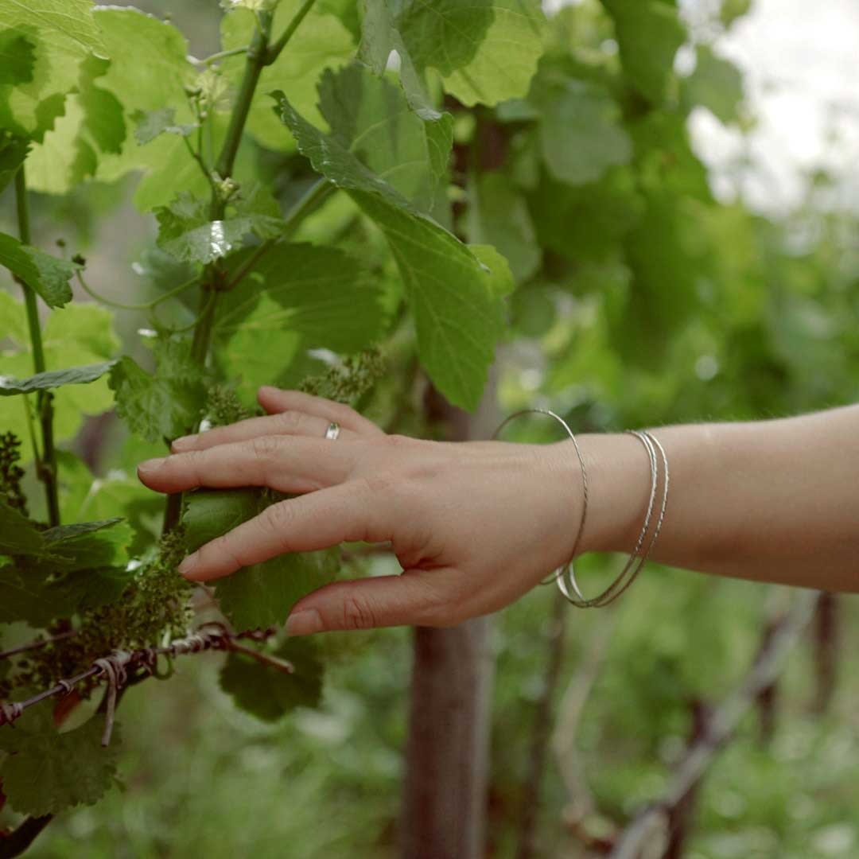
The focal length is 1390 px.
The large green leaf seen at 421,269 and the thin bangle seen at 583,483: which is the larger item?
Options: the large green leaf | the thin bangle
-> the large green leaf
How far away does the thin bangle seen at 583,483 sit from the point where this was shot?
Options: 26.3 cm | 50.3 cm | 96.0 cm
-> 50.3 cm
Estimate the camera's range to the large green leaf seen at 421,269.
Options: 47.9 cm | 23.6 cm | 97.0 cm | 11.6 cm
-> 47.9 cm
